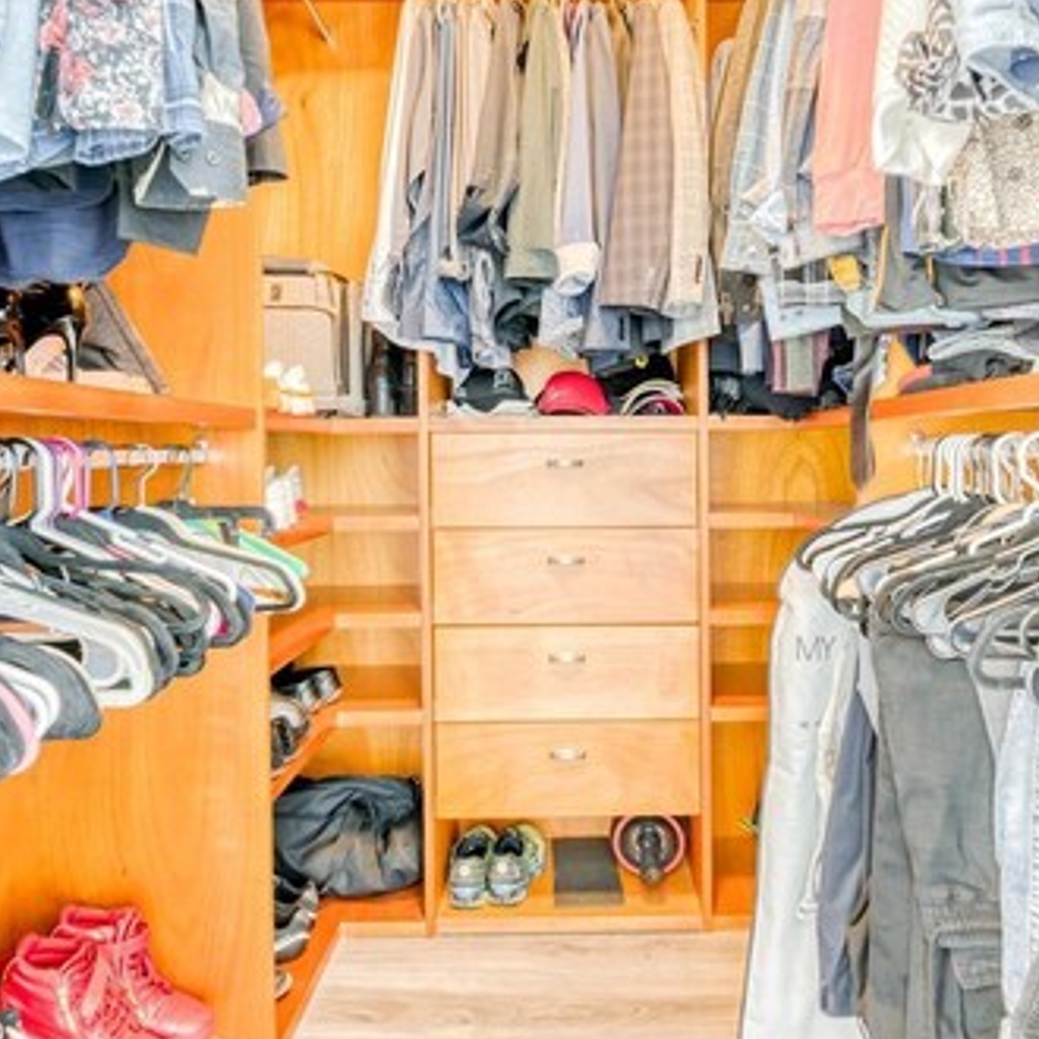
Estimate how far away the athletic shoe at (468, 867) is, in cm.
196.6
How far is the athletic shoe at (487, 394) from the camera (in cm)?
202.0
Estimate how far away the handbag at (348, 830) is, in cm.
200.4
